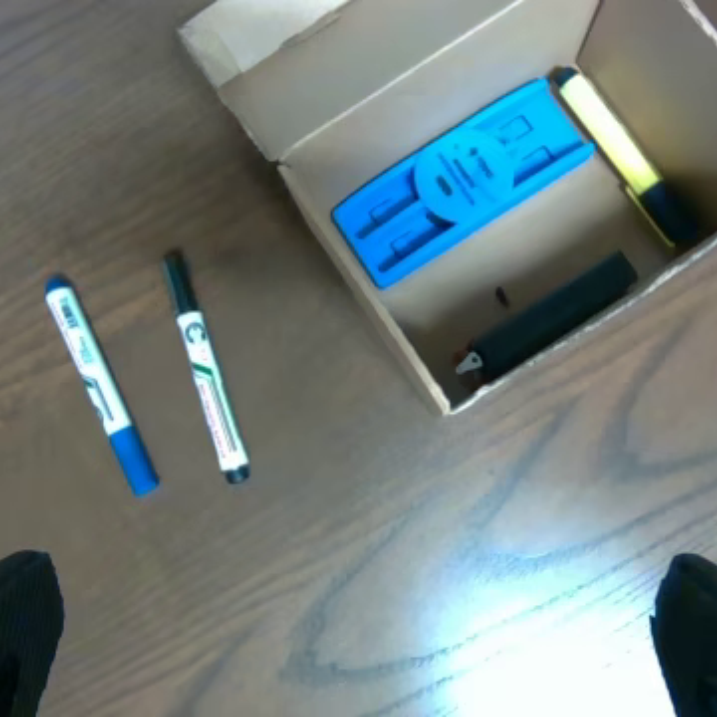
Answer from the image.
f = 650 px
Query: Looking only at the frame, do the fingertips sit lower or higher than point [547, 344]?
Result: Lower
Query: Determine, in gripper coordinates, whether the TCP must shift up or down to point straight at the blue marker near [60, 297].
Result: Down
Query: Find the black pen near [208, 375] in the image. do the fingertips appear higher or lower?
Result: Lower
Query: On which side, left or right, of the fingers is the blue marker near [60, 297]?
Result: Left
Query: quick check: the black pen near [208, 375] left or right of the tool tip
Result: Left
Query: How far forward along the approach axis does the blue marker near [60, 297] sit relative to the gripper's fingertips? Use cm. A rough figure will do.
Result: Approx. 29 cm
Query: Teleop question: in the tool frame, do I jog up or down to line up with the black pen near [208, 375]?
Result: Down
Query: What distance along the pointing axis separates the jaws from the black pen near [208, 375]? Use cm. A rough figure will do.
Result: Approx. 25 cm
